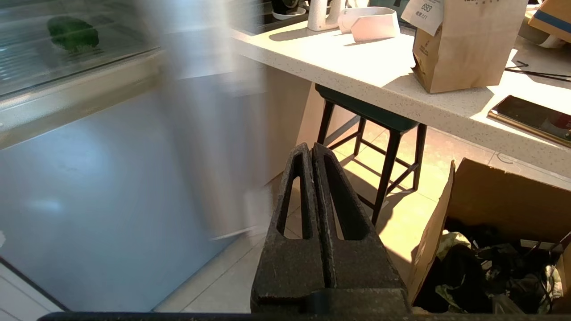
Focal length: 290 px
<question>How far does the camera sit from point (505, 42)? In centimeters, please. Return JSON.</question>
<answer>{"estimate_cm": 45.9}</answer>
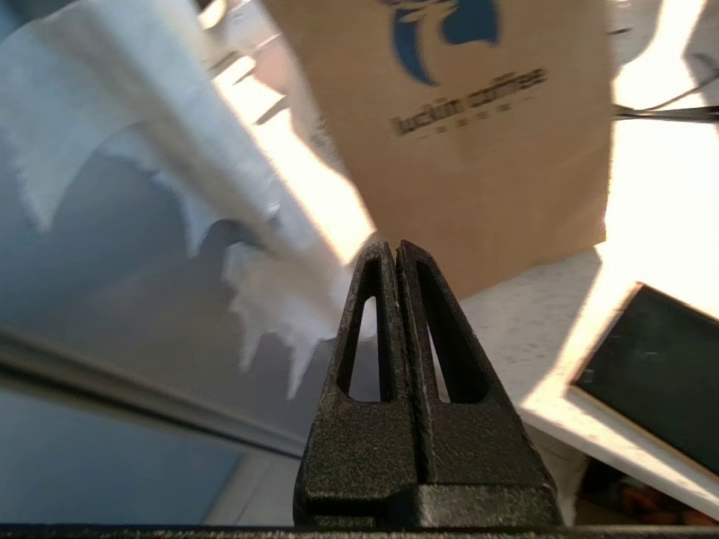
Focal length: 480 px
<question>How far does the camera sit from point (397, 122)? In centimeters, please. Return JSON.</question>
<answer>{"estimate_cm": 22.5}</answer>
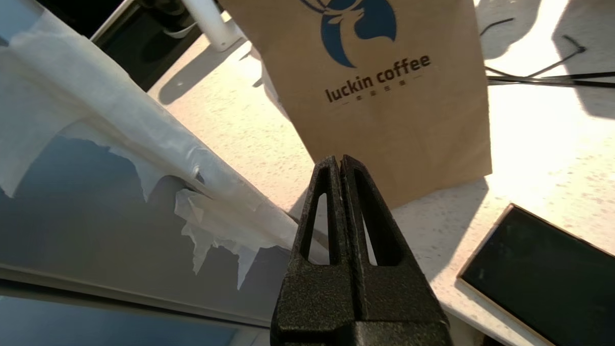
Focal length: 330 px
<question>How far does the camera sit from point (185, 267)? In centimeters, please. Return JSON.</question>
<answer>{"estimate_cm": 14.7}</answer>
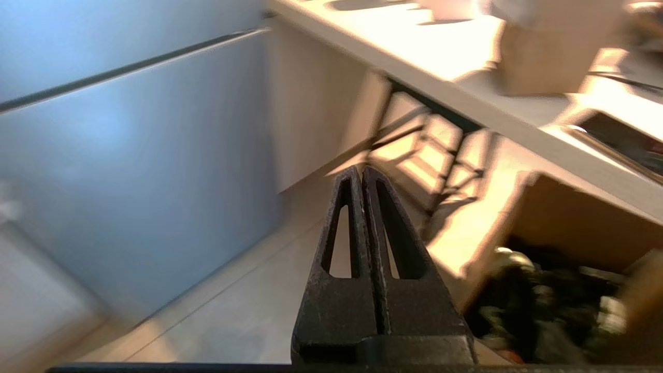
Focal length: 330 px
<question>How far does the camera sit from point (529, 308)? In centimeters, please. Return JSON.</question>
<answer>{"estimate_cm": 98.8}</answer>
